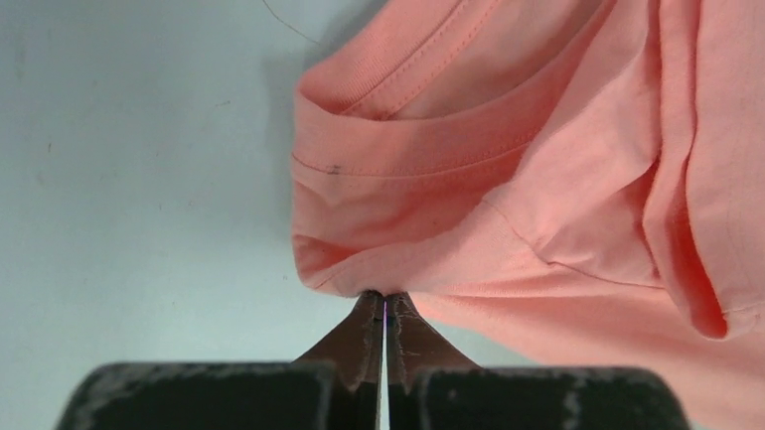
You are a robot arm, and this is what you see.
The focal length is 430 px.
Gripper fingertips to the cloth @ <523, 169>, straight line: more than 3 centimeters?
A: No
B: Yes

B

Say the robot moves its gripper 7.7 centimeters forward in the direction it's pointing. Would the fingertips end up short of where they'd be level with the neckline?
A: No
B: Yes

A

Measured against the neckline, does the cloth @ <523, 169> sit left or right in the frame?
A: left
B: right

B

